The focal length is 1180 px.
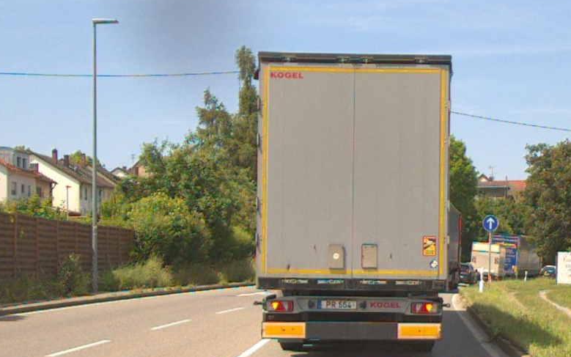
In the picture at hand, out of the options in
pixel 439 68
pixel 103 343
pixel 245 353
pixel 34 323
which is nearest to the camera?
pixel 439 68

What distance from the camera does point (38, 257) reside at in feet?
108

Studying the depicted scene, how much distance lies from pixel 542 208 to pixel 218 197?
2557 cm

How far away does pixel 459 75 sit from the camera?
15.3 m

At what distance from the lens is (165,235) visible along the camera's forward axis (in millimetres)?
44889

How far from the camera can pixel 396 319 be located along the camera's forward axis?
16204mm

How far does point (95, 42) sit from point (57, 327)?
16.5 m

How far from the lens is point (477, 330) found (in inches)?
888

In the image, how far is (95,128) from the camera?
3759 centimetres

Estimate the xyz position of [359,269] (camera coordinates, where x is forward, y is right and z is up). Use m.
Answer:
(15.35, 0.96, -1.12)

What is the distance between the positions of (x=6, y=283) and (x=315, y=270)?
1622cm

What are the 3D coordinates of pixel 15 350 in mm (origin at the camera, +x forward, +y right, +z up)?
(17764, -3943, -2421)

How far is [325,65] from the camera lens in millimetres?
15658

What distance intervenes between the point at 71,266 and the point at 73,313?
7.45 m

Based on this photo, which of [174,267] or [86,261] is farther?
[174,267]

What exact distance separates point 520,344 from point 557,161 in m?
55.3

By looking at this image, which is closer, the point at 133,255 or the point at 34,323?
the point at 34,323

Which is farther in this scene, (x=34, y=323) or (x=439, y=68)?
(x=34, y=323)

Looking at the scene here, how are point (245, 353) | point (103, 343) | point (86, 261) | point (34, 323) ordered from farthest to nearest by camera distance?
point (86, 261) > point (34, 323) > point (103, 343) > point (245, 353)

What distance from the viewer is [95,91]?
37613 millimetres

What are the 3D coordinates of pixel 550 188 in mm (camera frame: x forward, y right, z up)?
(70414, 15928, -556)

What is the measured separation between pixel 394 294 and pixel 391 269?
2.96m

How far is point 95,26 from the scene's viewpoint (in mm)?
37836
